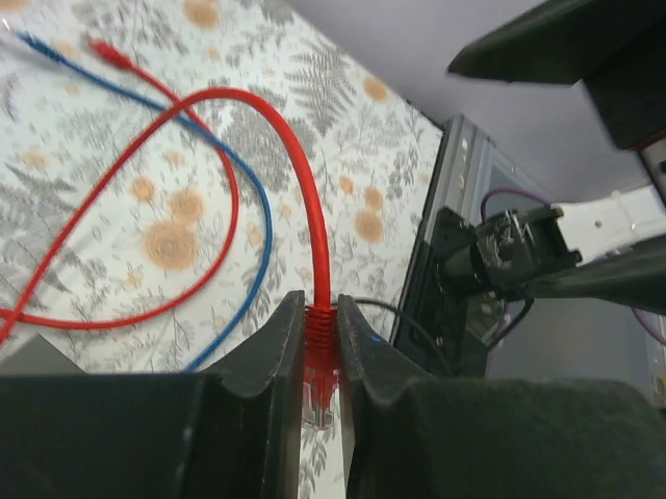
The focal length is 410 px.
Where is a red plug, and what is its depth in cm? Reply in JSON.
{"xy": [107, 52], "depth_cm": 37.0}
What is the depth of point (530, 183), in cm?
68.5
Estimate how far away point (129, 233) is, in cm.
33.5
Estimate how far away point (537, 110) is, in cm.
59.9
